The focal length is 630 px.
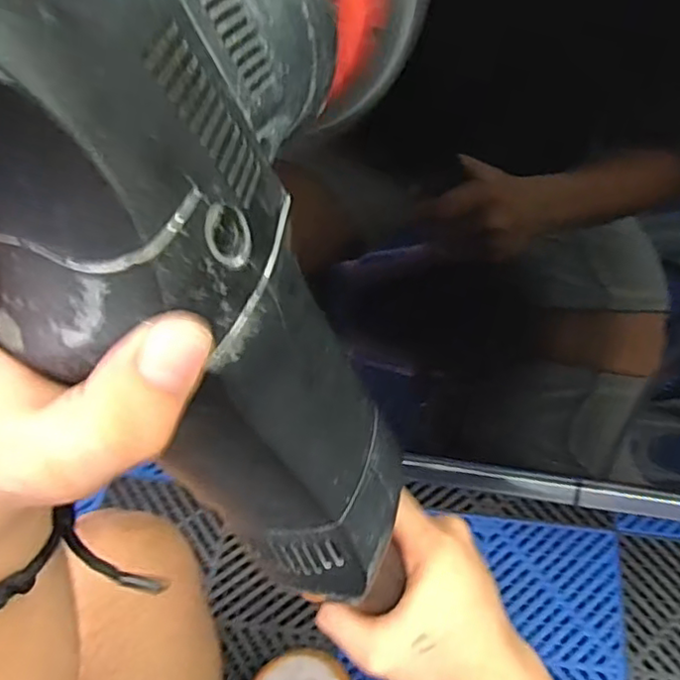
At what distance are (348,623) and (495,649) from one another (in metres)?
0.087

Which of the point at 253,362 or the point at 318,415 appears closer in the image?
the point at 253,362

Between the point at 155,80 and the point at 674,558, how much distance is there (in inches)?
39.79

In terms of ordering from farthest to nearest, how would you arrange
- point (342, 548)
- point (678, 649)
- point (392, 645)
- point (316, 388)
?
point (678, 649) → point (392, 645) → point (342, 548) → point (316, 388)

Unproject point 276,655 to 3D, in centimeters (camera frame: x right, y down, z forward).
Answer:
(-8.7, 44.0, 86.8)

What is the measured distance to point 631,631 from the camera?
84.3cm

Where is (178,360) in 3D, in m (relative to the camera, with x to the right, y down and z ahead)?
(-0.038, 0.005, 0.154)

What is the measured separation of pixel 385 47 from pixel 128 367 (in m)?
0.154

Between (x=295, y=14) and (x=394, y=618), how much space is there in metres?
0.286

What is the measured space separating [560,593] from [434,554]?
0.666 m

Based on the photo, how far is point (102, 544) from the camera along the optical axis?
0.478 metres

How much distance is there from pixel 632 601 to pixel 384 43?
0.905 metres

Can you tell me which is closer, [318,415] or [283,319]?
[283,319]

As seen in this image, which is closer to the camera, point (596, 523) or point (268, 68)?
point (268, 68)

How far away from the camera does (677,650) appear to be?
2.702 ft

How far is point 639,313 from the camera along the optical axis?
2.768ft

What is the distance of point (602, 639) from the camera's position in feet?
2.758

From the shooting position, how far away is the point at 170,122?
6.09 inches

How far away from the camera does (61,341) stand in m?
0.162

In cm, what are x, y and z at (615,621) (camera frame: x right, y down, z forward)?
(39.7, 40.7, 85.2)

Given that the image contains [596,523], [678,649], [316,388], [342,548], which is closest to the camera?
[316,388]

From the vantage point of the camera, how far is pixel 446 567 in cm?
33.3

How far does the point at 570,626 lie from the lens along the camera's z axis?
0.856 m
